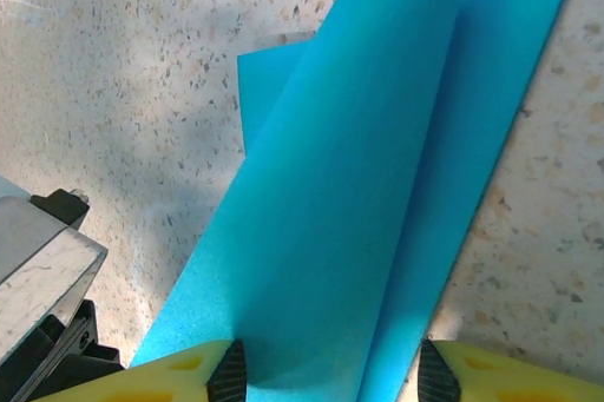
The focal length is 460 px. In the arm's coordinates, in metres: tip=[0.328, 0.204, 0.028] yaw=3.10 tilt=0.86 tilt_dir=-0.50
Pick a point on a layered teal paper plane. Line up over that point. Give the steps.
Layered teal paper plane: pixel (376, 122)
Where the gripper would land: (343, 358)
Error right in the picture ≈ 0.010 m
Error up in the picture ≈ 0.048 m
Picture right, in the arm's axes = (cos(yaw), sin(yaw)) = (cos(3.10), sin(3.10)) = (-0.999, 0.042)
Picture up, in the arm's axes = (-sin(yaw), cos(yaw)) = (-0.042, -0.999)
Move = error right × picture right + error up × picture up = 0.010 × (-0.999, 0.042) + 0.048 × (-0.042, -0.999) = (-0.012, -0.048) m
Target = tip + move = (0.328, 0.204) + (-0.012, -0.048) = (0.316, 0.156) m
Distance to move = √((-0.012)² + (-0.048)²) = 0.049 m
Lined up before the move (within 0.02 m)? 0.049 ≥ 0.02, so no
